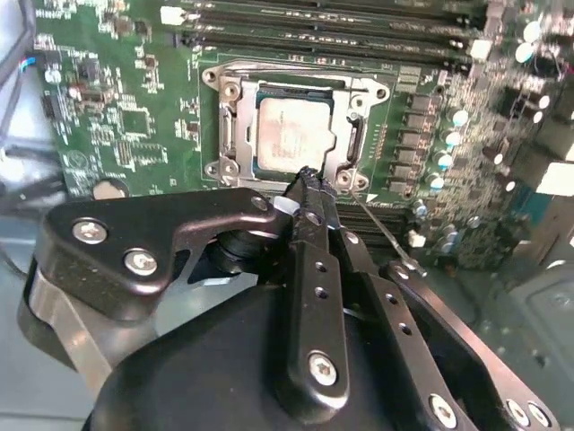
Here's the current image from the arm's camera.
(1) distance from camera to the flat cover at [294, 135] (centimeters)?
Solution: 20.1
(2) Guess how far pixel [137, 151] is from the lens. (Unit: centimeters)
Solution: 21.7
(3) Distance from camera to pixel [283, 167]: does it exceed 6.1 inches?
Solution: yes
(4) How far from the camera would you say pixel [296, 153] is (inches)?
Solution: 8.2
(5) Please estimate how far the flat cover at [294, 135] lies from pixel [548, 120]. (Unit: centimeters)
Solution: 14.3
